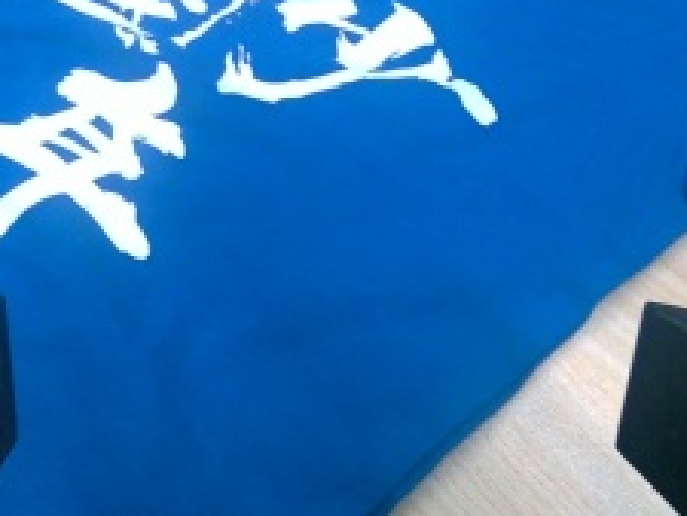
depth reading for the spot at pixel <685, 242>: 18.0 centimeters
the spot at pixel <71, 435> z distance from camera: 13.0 centimeters
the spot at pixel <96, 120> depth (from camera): 16.6 centimeters
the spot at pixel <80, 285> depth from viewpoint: 14.5 centimeters
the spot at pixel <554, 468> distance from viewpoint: 14.6 centimeters
